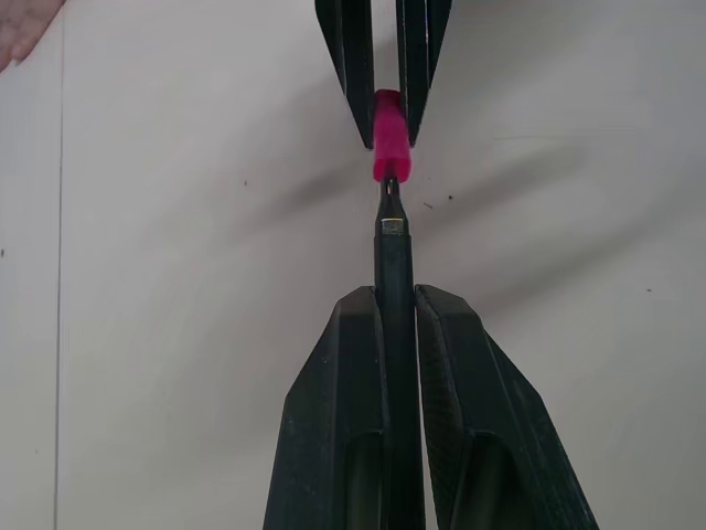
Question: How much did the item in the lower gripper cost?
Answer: Can't tell from the photo.

Question: Which one is closer up, the surface at (x=70, y=310) or the surface at (x=534, y=398)?
Answer: The surface at (x=534, y=398)

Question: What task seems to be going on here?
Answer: Two grippers seem to be putting a pink cap onto a thin black pen-like object, or pulling it off.

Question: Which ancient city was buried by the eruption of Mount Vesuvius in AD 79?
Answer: The Roman city of Pompeii was buried by that eruption, as was nearby Herculaneum.

Question: Along the viewing direction, how far away is the thin black marker located at (x=391, y=248)? A rough figure will do.
Answer: About 99mm

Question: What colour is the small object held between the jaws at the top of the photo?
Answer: Pink

